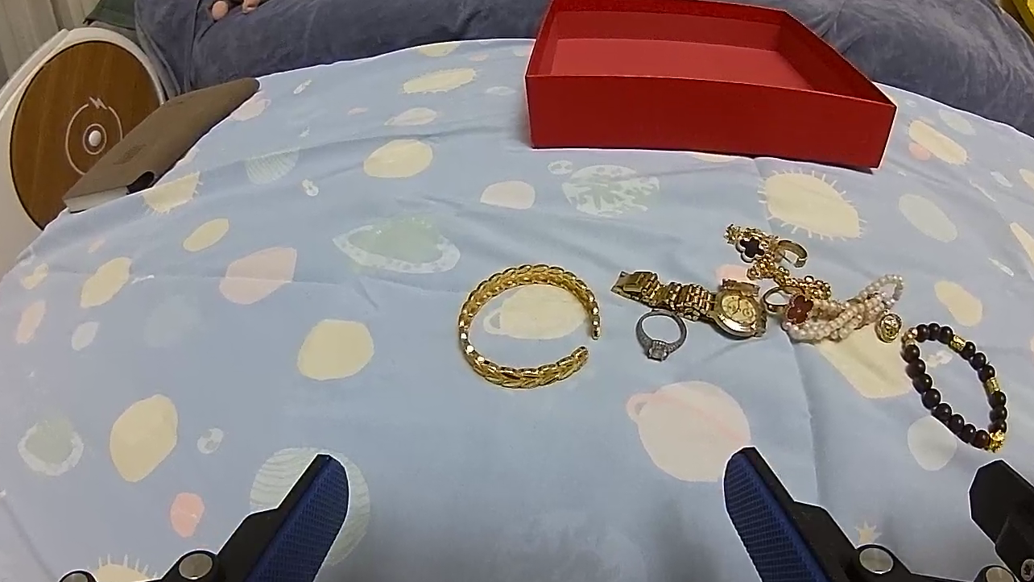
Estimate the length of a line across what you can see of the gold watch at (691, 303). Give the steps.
Actual size ≈ 6.4 cm
Edges: (618, 294), (765, 313)
Apparent size = √((765 − 618)² + (313 − 294)²) = 148 px
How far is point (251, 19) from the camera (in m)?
0.81
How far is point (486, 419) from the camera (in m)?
0.17
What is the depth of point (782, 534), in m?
0.08
